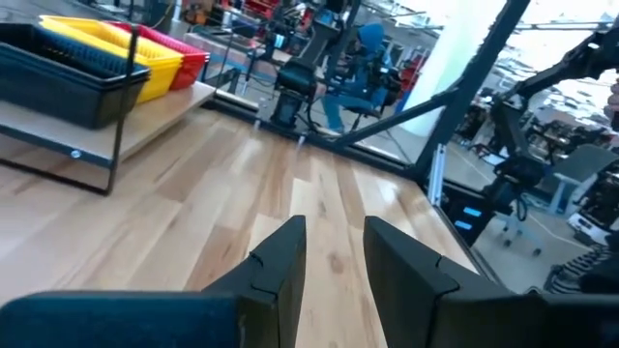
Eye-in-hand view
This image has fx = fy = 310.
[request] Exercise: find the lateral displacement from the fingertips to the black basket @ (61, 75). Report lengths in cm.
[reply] 26.4 left
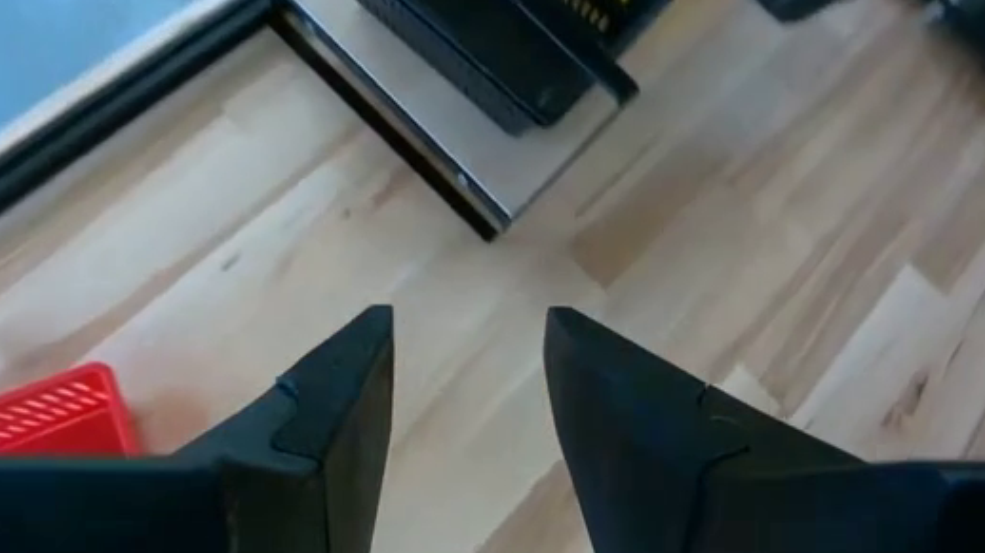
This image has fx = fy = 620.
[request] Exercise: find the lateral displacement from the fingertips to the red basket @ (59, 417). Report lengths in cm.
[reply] 19.4 left
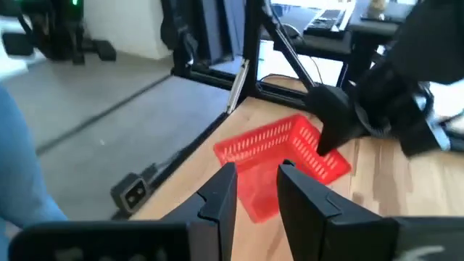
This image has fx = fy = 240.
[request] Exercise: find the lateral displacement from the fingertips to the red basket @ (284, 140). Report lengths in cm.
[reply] 6.7 right
